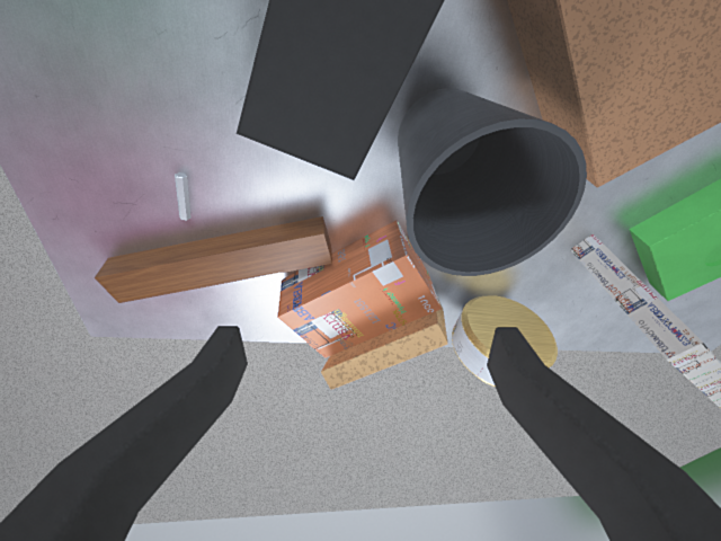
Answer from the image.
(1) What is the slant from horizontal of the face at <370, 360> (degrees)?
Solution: 33°
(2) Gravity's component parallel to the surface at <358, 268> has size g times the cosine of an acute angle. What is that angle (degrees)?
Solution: 0°
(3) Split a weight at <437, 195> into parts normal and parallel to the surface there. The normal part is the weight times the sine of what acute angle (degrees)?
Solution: 8°
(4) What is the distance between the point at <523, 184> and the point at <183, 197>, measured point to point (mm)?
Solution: 212 millimetres
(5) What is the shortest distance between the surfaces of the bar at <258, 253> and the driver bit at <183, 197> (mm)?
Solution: 21 millimetres
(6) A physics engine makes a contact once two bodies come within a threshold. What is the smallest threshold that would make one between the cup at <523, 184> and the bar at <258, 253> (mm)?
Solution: 67 millimetres
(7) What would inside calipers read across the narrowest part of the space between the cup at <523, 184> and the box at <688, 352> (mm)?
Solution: 129 millimetres
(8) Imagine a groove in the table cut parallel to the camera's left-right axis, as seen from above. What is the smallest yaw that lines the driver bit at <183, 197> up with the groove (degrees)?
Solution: 76°
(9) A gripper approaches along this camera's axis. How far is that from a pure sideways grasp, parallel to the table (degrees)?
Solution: 48°
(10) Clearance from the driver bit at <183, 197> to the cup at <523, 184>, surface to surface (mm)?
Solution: 137 millimetres
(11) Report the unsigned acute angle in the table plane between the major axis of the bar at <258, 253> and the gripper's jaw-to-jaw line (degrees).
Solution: 9°
